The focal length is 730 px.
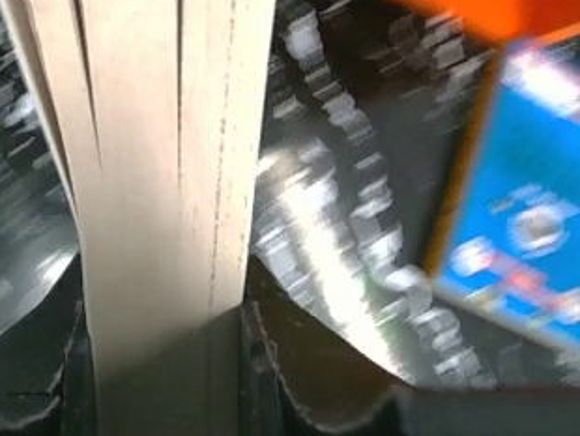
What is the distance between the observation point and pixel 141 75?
0.072 meters

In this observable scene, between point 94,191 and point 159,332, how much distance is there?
0.022 metres

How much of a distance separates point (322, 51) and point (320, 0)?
37 mm

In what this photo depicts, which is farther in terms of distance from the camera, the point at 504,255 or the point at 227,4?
the point at 504,255

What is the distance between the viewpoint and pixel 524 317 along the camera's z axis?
21.75 inches

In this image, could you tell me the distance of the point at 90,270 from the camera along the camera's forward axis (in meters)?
0.084

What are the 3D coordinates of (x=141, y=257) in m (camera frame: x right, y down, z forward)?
(-0.018, 0.005, 0.085)

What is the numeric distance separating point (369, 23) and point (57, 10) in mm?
491

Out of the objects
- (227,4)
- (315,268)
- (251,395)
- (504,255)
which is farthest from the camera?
(504,255)

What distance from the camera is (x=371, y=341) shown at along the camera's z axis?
52.4cm

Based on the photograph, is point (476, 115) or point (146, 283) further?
point (476, 115)

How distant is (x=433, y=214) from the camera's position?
551 millimetres

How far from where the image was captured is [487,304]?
542 mm

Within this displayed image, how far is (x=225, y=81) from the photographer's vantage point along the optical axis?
7.6 cm

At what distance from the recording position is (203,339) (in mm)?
94

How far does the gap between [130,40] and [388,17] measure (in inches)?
19.58

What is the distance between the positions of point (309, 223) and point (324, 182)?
3.1cm

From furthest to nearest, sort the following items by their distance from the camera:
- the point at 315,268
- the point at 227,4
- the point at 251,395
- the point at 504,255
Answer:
the point at 504,255, the point at 315,268, the point at 251,395, the point at 227,4

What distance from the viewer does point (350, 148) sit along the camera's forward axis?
0.523 metres

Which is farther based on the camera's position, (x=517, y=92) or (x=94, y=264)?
(x=517, y=92)

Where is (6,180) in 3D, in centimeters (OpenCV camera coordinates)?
(-17.0, -2.2, 41.9)

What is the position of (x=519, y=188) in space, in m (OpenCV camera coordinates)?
(0.165, -0.023, 0.558)
